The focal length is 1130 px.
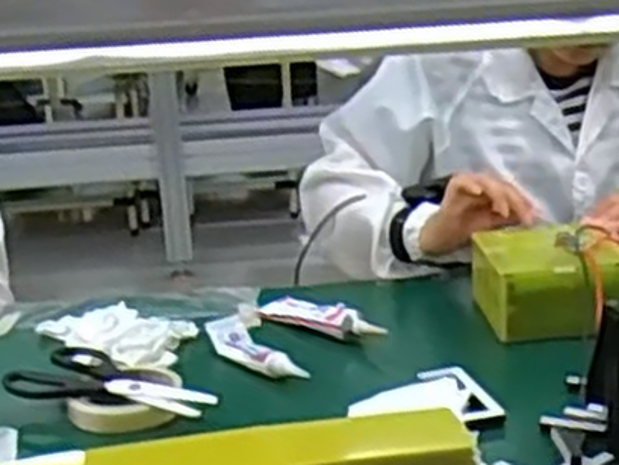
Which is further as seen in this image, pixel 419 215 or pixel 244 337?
pixel 419 215

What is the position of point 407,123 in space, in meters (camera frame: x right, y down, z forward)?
(0.112, -0.123, 1.298)

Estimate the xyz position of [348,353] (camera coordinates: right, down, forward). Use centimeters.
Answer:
(3.9, 11.9, 110.9)

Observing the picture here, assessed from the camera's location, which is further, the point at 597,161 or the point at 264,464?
the point at 597,161

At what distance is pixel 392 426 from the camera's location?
83.8cm

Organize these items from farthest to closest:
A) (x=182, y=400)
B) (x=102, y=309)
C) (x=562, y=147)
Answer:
(x=562, y=147) > (x=102, y=309) > (x=182, y=400)

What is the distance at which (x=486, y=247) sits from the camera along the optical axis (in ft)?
3.725

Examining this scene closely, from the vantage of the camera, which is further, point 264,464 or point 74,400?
point 74,400

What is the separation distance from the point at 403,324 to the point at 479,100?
27.4 cm

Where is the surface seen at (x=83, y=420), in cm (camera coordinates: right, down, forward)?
(-19.4, 16.1, 96.7)

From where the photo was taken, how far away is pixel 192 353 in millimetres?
1093

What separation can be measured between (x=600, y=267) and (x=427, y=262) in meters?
0.229

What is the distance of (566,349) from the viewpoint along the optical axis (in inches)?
42.20

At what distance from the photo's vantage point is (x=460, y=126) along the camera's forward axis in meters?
1.314

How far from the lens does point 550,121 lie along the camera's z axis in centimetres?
131.0

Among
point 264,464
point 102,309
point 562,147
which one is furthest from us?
point 562,147

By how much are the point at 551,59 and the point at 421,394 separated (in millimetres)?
502

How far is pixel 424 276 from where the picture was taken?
1257 mm

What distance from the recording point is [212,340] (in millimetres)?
1082

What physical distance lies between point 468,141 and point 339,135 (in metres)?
0.162

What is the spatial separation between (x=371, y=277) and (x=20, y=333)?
1.265 ft

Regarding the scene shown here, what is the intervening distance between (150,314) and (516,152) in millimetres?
464

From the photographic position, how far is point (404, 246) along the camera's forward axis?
1.242m
